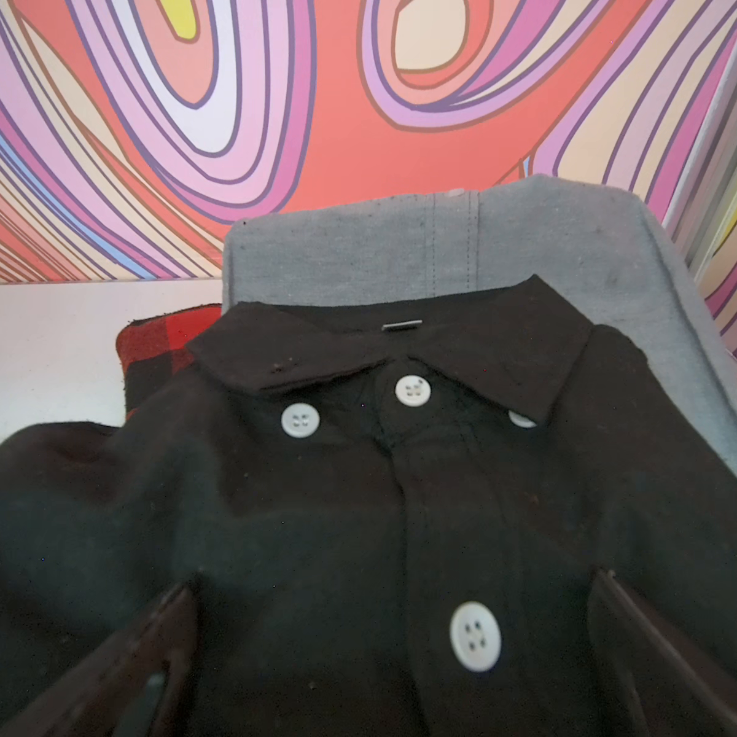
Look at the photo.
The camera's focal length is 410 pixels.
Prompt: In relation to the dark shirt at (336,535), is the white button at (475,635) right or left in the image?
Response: right

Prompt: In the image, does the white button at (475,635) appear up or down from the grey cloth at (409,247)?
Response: down

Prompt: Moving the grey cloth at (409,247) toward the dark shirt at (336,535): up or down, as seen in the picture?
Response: down

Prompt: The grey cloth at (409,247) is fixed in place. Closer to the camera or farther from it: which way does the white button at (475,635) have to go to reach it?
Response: farther

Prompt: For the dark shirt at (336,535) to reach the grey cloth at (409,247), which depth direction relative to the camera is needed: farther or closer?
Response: farther

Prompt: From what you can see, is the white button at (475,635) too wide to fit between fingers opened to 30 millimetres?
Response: no

